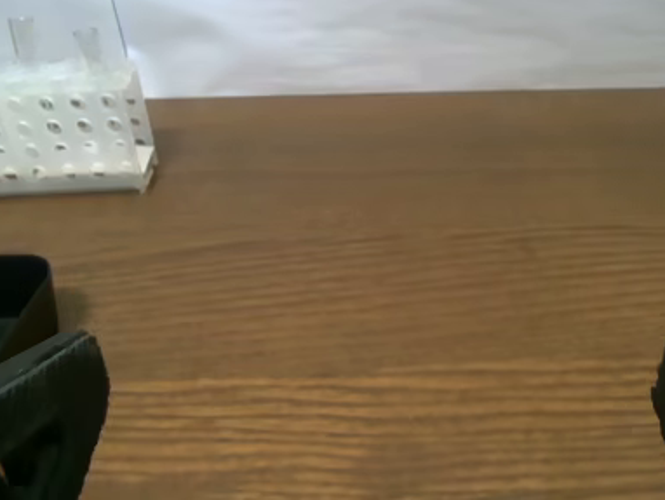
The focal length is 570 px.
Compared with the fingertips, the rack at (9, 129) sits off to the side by 29.8 cm to the left.
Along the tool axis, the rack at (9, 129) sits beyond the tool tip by 29.3 cm.
